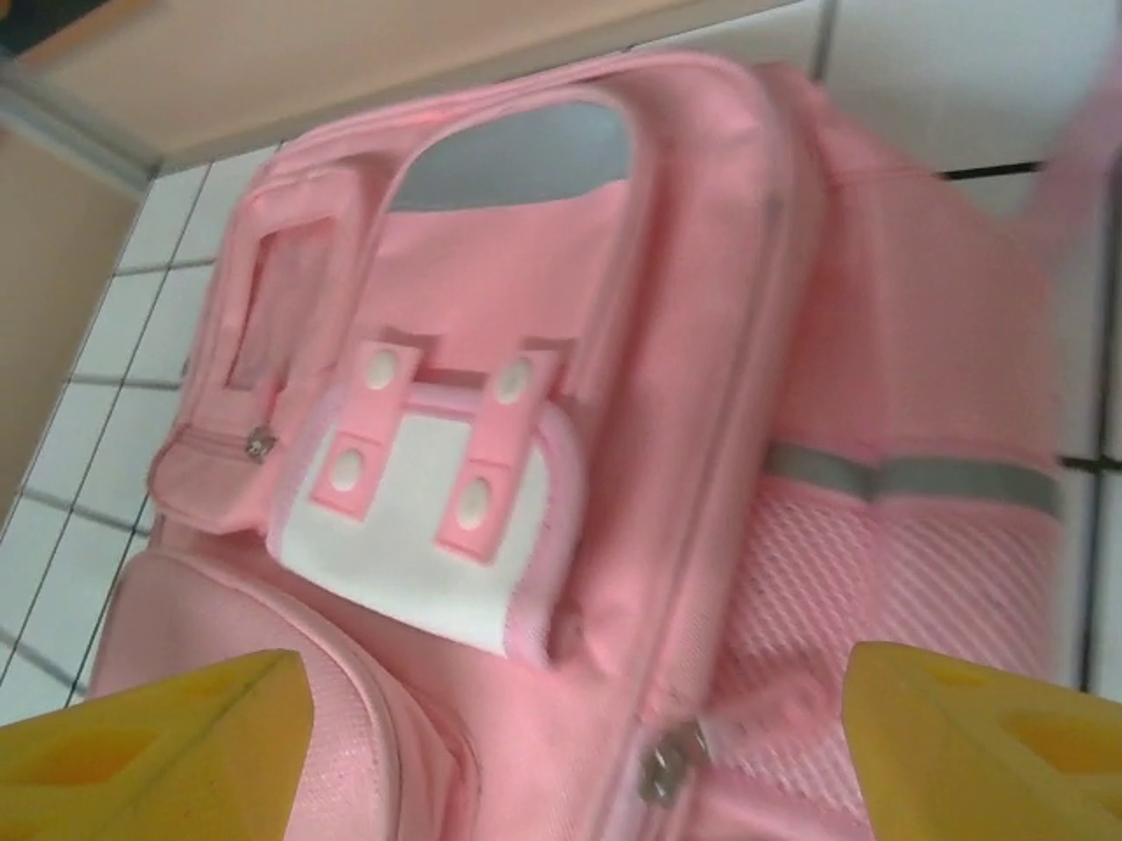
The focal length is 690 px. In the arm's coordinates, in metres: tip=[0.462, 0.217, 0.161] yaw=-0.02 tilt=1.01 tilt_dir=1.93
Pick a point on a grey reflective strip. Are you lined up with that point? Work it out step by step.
Grey reflective strip: pixel (901, 477)
Going straight down, the gripper lands at: (753, 708)
Offset right in the picture ≈ 0.039 m
Offset up in the picture ≈ 0.048 m
Picture right, in the arm's axes = (cos(yaw), sin(yaw)) = (cos(-0.02), sin(-0.02)) = (1.000, -0.020)
Picture up, in the arm's axes = (-sin(yaw), cos(yaw)) = (0.020, 1.000)
Move = offset right · picture right + offset up · picture up = 0.039 · (1.000, -0.020) + 0.048 · (0.020, 1.000) = (0.040, 0.047) m
Goal = tip + move = (0.462, 0.217) + (0.040, 0.047) = (0.502, 0.264) m
Length of the move = √(0.040² + 0.047²) = 0.062 m
Lined up (within 0.02 m)? 0.062 ≥ 0.02, so no
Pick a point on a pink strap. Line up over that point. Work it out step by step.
Pink strap: pixel (474, 524)
Going straight down, the gripper lands at: (753, 708)
Offset right in the picture ≈ -0.056 m
Offset up in the picture ≈ 0.044 m
Picture right, in the arm's axes = (cos(yaw), sin(yaw)) = (cos(-0.02), sin(-0.02)) = (1.000, -0.020)
Picture up, in the arm's axes = (-sin(yaw), cos(yaw)) = (0.020, 1.000)
Move = offset right · picture right + offset up · picture up = -0.056 · (1.000, -0.020) + 0.044 · (0.020, 1.000) = (-0.055, 0.045) m
Goal = tip + move = (0.462, 0.217) + (-0.055, 0.045) = (0.407, 0.262) m
Length of the move = √((-0.055)² + 0.045²) = 0.071 m
Already lined up (within 0.02 m)? 0.071 ≥ 0.02, so no
